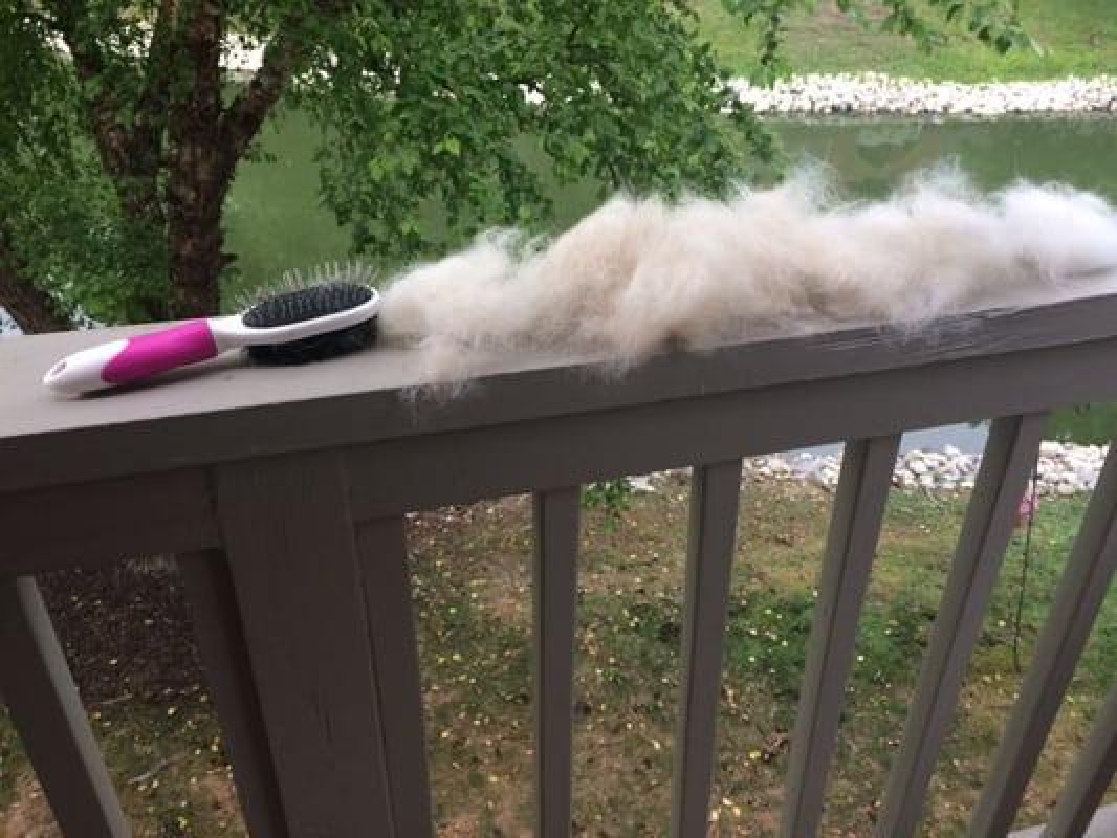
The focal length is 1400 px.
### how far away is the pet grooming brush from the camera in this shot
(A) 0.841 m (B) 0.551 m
A

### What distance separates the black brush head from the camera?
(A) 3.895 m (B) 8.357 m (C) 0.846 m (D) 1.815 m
C

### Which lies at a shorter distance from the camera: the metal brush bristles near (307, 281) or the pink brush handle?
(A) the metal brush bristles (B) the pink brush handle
B

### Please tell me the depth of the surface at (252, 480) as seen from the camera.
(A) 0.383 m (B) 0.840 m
B

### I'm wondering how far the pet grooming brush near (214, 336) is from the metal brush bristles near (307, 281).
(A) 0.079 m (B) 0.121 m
B

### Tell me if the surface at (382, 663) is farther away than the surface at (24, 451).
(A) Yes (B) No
A

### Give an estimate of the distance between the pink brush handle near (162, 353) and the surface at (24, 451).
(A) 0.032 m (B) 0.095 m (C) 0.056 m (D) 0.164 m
B

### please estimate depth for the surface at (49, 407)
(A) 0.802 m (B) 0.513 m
A

